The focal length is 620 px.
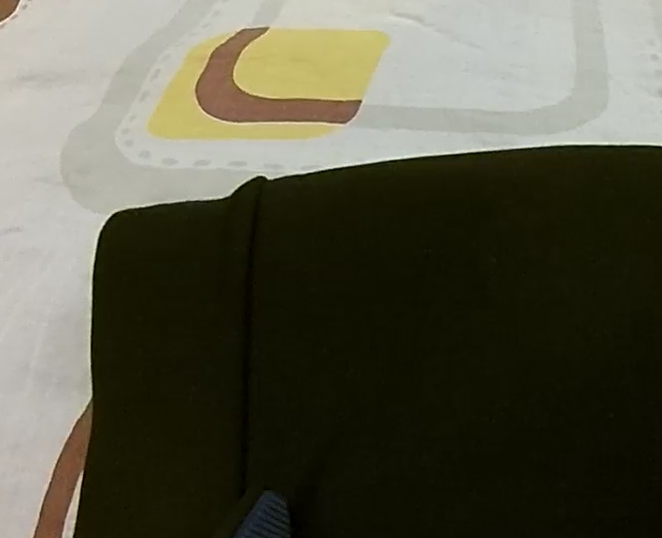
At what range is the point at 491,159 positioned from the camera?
5.26 inches

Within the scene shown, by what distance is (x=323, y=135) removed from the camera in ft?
0.650

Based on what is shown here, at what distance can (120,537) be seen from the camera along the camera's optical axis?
0.108m

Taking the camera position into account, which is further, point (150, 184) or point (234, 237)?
point (150, 184)

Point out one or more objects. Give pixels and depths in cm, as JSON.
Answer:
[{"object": "black pants", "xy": [550, 377], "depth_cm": 10.6}]

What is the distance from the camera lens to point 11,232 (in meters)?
0.201

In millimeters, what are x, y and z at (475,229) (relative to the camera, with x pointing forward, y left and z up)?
(124, -30, 8)

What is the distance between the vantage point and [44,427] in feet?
0.491

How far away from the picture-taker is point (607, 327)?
10.9 centimetres

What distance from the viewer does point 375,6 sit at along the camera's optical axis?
249mm

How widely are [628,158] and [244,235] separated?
8.9 centimetres

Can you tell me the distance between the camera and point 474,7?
0.238 metres

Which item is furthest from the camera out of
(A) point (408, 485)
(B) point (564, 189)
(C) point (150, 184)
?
(C) point (150, 184)

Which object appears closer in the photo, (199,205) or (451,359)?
(451,359)

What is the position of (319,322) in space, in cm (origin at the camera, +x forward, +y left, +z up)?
(12.1, 0.2, -1.0)

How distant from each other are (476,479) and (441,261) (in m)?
0.044

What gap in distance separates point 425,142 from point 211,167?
0.229 feet

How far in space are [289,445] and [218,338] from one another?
2.7 cm
